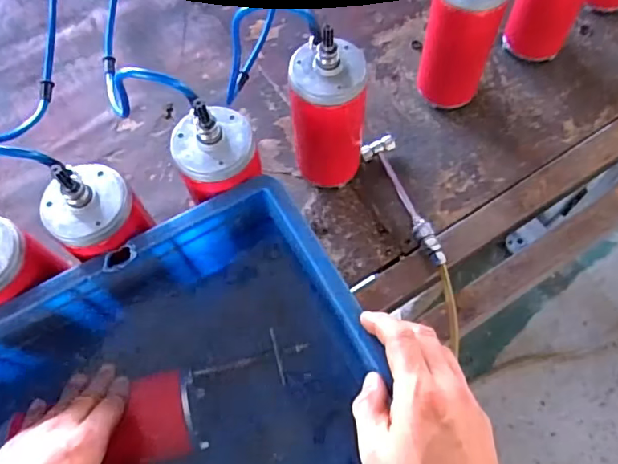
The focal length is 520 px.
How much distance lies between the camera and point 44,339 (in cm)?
47.6

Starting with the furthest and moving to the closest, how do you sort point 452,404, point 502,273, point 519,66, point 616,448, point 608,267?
point 608,267, point 616,448, point 519,66, point 502,273, point 452,404

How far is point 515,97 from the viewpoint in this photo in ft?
2.180

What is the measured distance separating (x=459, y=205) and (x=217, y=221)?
0.972 feet

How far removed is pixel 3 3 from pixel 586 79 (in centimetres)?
81.9

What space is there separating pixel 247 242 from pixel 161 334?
4.85 inches

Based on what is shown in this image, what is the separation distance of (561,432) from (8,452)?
1198 millimetres

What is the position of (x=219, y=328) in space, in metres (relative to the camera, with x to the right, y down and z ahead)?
(-0.090, 0.097, 0.520)

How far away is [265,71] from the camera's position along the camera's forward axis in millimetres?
691

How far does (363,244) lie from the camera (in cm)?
59.3

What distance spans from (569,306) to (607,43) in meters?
0.817

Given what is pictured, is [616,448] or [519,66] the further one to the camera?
[616,448]

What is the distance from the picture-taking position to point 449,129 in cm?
65.0

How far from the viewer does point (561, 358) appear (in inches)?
49.31

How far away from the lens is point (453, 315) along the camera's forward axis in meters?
0.546

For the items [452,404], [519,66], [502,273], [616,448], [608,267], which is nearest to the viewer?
[452,404]

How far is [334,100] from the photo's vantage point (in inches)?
18.79

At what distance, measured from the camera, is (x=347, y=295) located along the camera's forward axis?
0.422 m

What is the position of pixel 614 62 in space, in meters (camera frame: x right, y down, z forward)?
(0.397, -0.221, 0.676)

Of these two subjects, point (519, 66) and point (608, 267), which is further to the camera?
point (608, 267)

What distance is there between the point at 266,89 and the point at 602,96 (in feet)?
1.399

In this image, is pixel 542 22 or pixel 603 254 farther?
pixel 603 254

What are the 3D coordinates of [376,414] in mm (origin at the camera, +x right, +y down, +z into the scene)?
(47, 127, 362)
